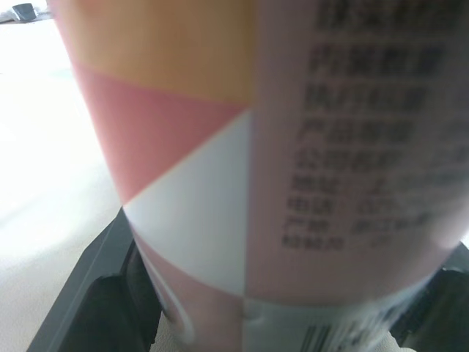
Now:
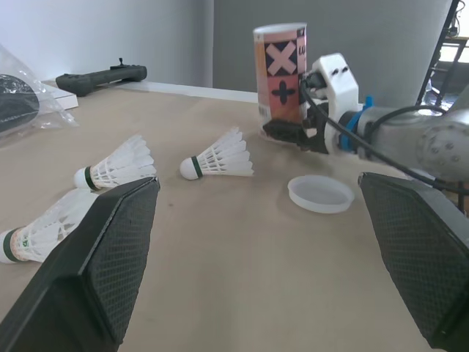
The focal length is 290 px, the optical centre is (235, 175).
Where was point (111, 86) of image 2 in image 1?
out of view
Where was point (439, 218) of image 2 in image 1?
on the gripper
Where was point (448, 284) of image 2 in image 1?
on the gripper
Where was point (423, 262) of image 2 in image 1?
on the gripper
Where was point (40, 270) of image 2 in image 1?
on the gripper
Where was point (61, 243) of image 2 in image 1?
on the gripper
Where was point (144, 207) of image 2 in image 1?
on the gripper
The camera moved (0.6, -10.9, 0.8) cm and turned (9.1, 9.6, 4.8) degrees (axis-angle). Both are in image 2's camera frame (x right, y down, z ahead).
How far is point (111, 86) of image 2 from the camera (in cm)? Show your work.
In image 1: out of view, so can't triangulate
Depth ≈ 71.1 cm
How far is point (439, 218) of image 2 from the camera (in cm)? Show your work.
In image 1: it moves with the camera, so can't triangulate
Depth ≈ 6.4 cm
